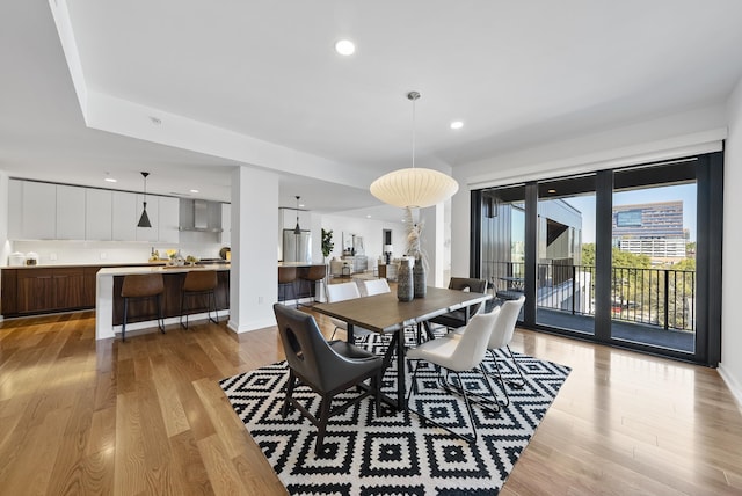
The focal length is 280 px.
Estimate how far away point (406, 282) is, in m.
2.58
